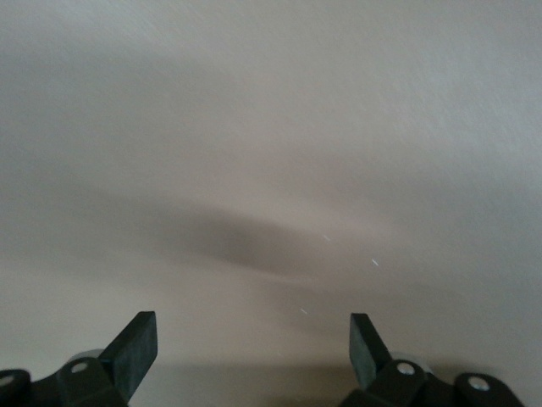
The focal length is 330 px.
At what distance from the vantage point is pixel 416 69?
170mm

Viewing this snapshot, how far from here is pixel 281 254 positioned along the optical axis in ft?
0.686

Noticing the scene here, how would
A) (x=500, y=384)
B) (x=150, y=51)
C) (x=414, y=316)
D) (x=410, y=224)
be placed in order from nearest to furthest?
1. (x=500, y=384)
2. (x=150, y=51)
3. (x=410, y=224)
4. (x=414, y=316)

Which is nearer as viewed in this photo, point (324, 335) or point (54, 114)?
point (54, 114)

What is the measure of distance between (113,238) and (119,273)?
0.084 feet

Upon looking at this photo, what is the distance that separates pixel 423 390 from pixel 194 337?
17.5cm

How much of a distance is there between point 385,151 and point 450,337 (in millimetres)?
141

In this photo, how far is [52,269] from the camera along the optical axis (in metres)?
0.221

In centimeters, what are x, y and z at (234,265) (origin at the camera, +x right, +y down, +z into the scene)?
(-2.6, 3.8, 21.3)

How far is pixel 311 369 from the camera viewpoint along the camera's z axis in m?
0.239

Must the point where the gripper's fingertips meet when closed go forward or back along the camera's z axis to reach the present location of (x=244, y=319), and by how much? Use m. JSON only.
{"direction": "forward", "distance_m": 0.062}

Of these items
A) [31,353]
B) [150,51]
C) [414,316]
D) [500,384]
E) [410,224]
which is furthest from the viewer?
[31,353]

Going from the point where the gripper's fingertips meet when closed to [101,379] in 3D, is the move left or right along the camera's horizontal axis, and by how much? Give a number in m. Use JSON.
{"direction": "left", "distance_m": 0.043}

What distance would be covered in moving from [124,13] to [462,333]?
28.3 centimetres

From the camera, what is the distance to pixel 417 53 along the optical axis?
6.60 inches

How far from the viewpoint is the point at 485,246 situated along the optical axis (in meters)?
0.201

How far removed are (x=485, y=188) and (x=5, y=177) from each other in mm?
289

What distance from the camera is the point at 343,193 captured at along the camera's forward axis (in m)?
0.194

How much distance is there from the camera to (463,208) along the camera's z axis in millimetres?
193

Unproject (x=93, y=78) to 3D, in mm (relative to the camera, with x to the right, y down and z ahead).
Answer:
(-99, -71, 179)

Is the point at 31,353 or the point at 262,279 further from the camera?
the point at 31,353

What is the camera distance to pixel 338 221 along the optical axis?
20.0 centimetres

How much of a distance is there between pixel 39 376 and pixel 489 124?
0.357 metres

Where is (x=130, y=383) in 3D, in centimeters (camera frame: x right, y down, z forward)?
(-5.5, 6.8, 12.5)

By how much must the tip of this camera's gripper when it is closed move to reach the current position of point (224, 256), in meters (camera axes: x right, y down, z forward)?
(-0.021, -0.031, 0.047)

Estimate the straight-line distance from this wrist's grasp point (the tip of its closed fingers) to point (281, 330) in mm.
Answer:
70

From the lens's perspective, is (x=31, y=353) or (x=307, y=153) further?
(x=31, y=353)
